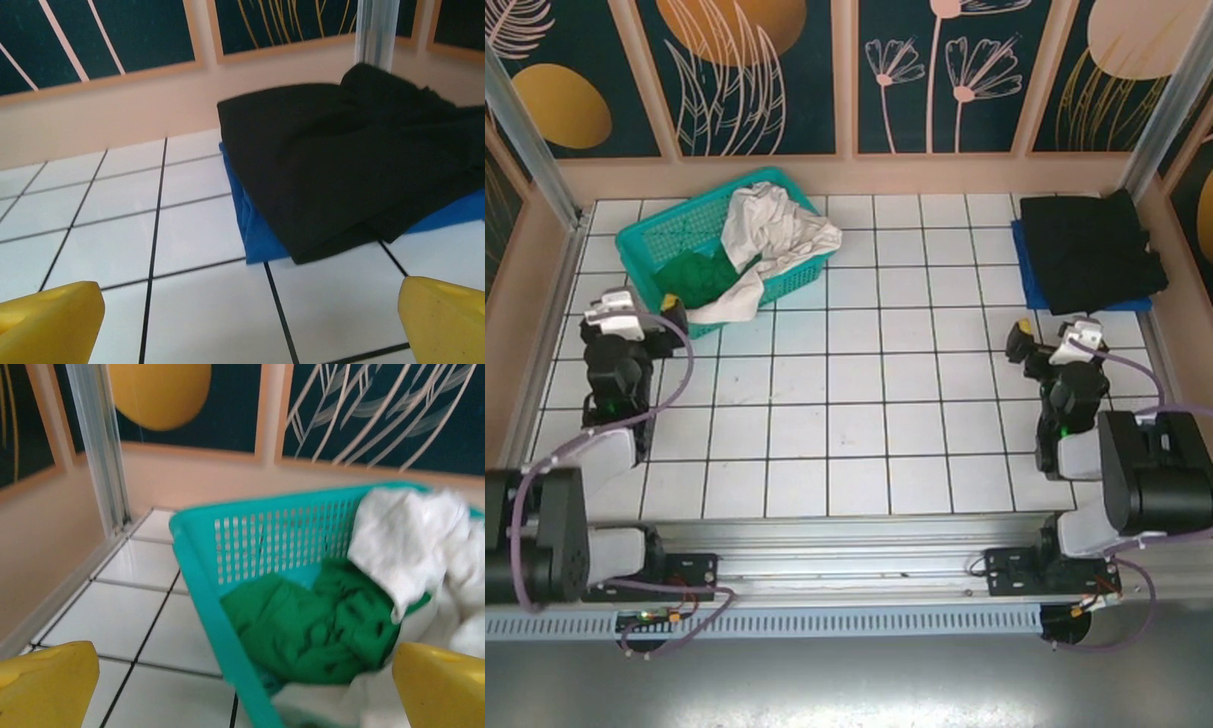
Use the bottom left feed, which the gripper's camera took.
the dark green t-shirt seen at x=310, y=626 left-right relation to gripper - right
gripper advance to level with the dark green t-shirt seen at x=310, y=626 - 17.1 cm
